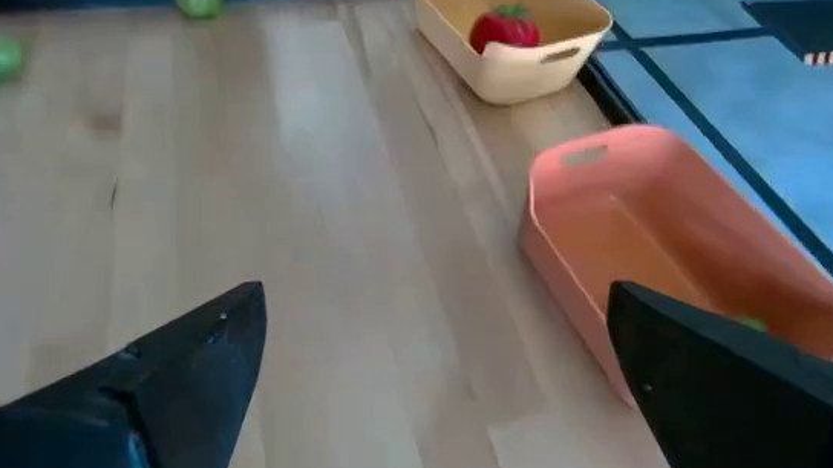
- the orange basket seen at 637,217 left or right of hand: right
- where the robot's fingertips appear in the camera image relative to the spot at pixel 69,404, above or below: above
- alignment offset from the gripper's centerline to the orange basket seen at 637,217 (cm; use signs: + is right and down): 20.7, 8.8
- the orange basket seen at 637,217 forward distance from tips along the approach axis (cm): 30.9
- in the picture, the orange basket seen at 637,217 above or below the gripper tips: above
